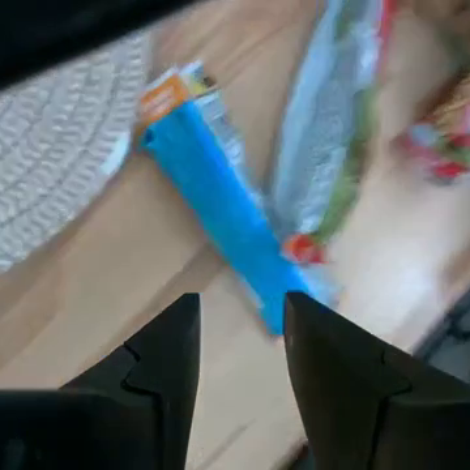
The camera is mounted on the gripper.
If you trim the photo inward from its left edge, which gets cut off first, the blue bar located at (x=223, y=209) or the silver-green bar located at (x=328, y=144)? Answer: the blue bar
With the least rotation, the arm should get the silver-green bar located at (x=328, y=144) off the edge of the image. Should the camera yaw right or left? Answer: left
